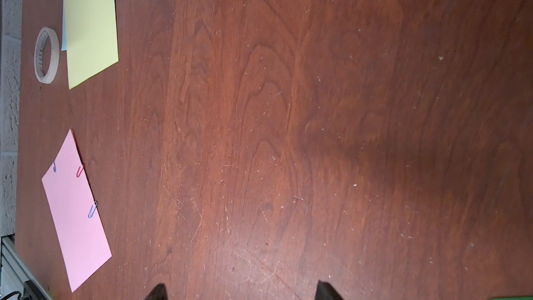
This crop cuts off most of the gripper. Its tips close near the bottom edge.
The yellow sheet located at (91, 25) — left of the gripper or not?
Yep
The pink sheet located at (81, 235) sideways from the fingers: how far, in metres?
Left by 0.254 metres
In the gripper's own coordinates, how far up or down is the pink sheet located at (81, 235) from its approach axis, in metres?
Down by 0.165 metres
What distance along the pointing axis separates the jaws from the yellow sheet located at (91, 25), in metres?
Approximately 0.321 metres
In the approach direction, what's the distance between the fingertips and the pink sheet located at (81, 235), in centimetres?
Approximately 21.3 centimetres
